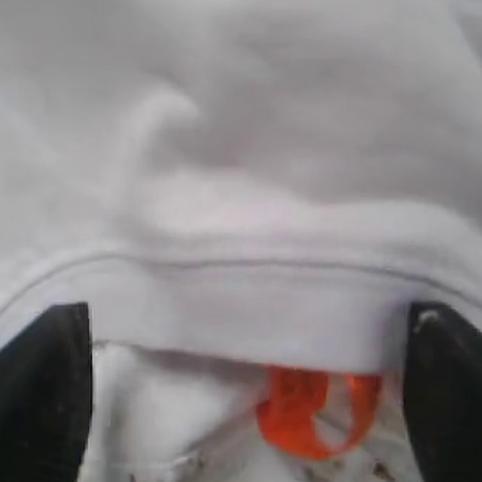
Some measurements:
### My camera shows the orange tag at (298, 391); should I move up or down in this frame to point straight at it?
I'd say down.

### How far is the orange tag at (298, 391) from where the picture was taken? No need to be exact.
About 6 inches.

